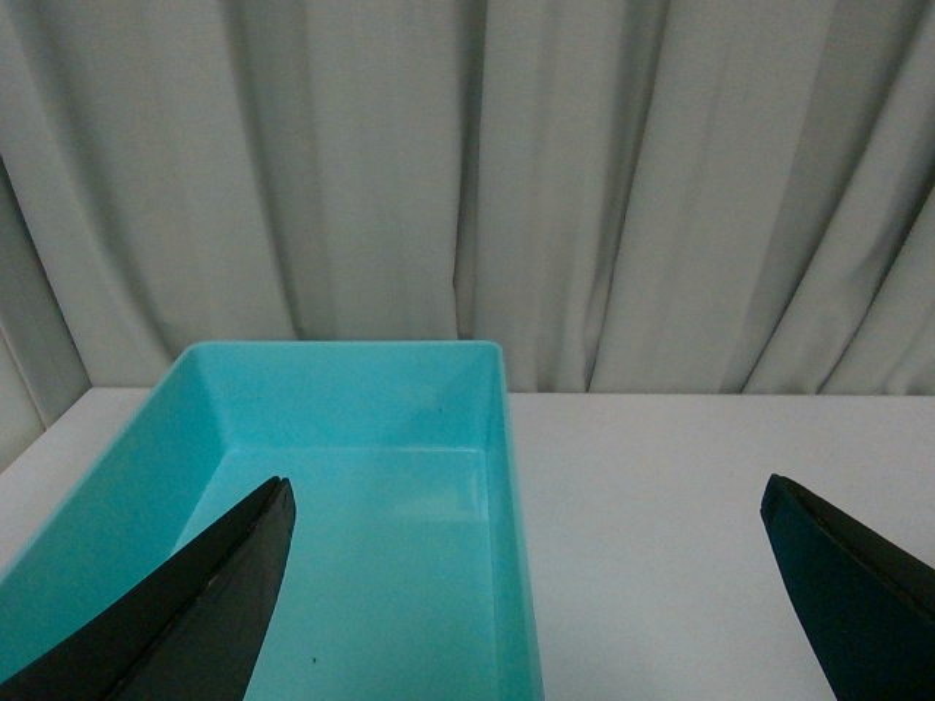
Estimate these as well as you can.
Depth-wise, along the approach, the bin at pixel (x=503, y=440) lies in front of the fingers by 0.212 m.
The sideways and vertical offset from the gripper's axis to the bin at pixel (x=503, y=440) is 0.014 m to the right and 0.156 m down.
